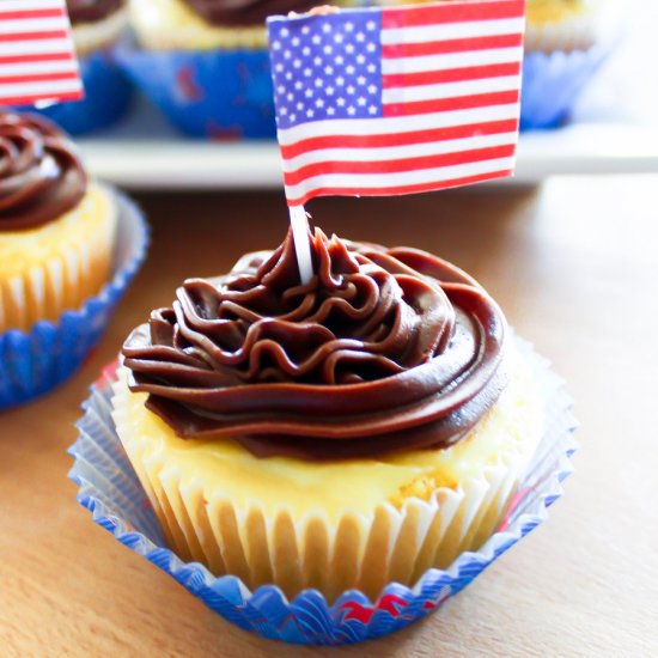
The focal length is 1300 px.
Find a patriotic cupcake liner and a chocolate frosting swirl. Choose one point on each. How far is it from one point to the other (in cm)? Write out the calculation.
Patriotic cupcake liner: pixel (310, 607), depth ≈ 18.7 cm
Chocolate frosting swirl: pixel (324, 352), depth ≈ 18.9 cm
Difference in the image plane ≈ 3.7 cm
Depth difference = 18.9 - 18.7 = 0.2 cm
Straight-line distance = √(difference in the image plane² + depth difference²) = √(3.7² + 0.2²) = 3.7 cm
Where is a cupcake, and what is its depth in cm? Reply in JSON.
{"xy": [328, 416], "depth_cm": 18.7}
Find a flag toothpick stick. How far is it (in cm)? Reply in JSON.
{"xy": [302, 242], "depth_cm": 19.7}
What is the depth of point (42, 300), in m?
0.255
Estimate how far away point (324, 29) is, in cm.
18.3
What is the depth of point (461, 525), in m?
0.197
